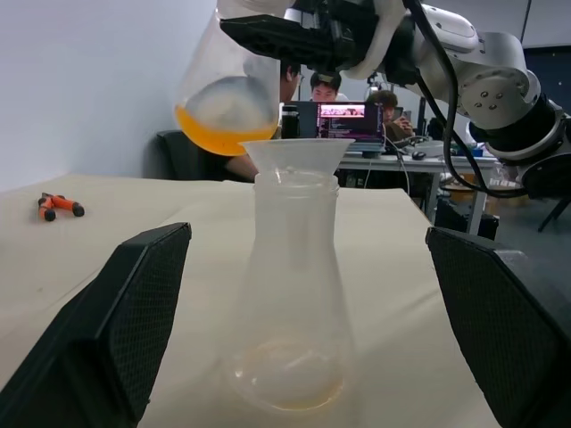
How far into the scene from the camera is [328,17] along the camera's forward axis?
0.22 metres

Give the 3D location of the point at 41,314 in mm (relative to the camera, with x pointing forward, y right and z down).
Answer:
(316, -221, 90)

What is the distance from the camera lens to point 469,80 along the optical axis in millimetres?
265

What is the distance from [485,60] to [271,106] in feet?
0.53

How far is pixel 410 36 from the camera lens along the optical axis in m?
0.25

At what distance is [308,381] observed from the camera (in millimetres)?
242

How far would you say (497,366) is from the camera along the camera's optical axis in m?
0.07

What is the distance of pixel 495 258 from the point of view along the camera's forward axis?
7.2 centimetres

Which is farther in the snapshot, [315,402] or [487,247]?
[315,402]

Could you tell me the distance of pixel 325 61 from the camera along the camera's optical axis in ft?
0.75

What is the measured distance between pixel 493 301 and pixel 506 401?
0.02 m

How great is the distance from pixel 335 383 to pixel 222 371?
0.262 ft

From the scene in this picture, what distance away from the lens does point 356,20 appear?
22.1 cm

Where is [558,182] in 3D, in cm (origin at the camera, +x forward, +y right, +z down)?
(30.4, 24.1, -2.9)

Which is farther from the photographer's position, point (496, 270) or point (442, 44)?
point (442, 44)

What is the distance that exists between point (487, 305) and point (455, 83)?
0.704 ft

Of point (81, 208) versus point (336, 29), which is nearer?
point (336, 29)
